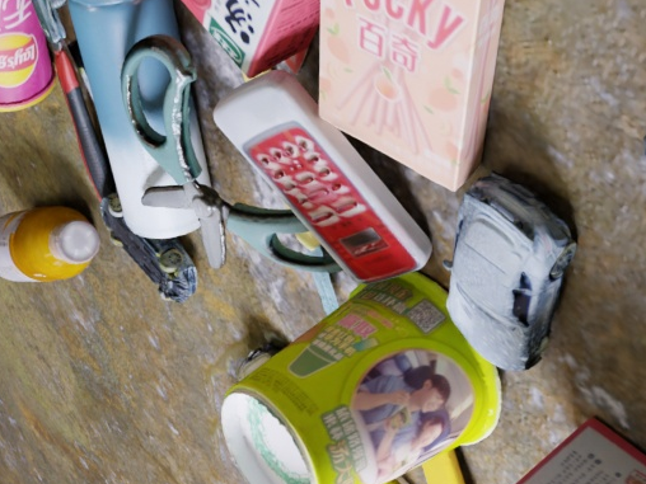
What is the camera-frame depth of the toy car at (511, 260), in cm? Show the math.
Opposite edges: (529, 190), (479, 354)
Actual size across the line of sight ≈ 8.3 cm
Size in the image = √((529 - 479)² + (354 - 190)²) = 171 px
Focal length ≈ 1170 px
Distance = focal length × actual size / size in the image = 1170 × 8.3 / 171 = 56.8 cm
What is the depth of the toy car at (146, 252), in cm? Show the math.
Opposite edges: (108, 196), (192, 295)
Actual size across the line of sight ≈ 10.0 cm
Size in the image = √((192 - 108)² + (295 - 196)²) = 130 px
Distance = focal length × actual size / size in the image = 1170 × 10.0 / 130 = 90.0 cm
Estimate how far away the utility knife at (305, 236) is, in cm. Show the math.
Opposite edges: (279, 65), (326, 313)
Actual size across the line of sight ≈ 15.0 cm
Size in the image = √((326 - 279)² + (313 - 65)²) = 252 px
Distance = focal length × actual size / size in the image = 1170 × 15.0 / 252 = 69.6 cm
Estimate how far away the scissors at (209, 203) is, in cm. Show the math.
Opposite edges: (158, 35), (329, 277)
Actual size across the line of sight ≈ 17.3 cm
Size in the image = √((329 - 158)² + (277 - 35)²) = 296 px
Distance = focal length × actual size / size in the image = 1170 × 17.3 / 296 = 68.4 cm
